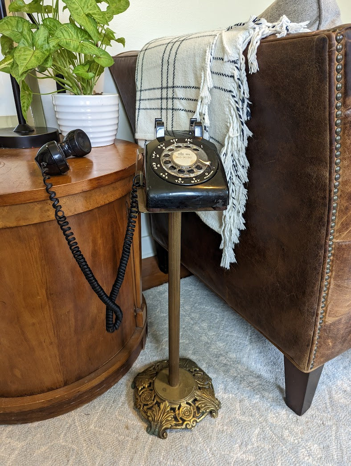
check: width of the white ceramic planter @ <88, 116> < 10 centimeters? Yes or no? No
